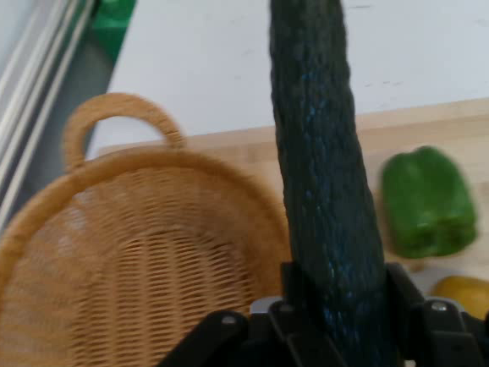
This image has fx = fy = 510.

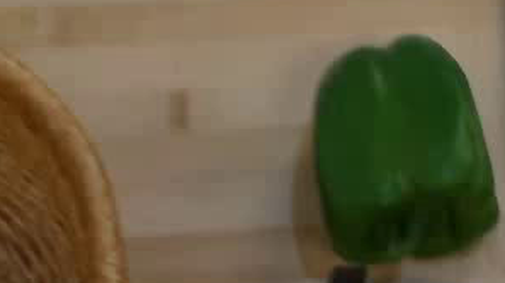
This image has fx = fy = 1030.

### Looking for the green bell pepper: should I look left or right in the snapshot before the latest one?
Right.

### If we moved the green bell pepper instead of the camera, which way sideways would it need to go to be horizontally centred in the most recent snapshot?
Left.

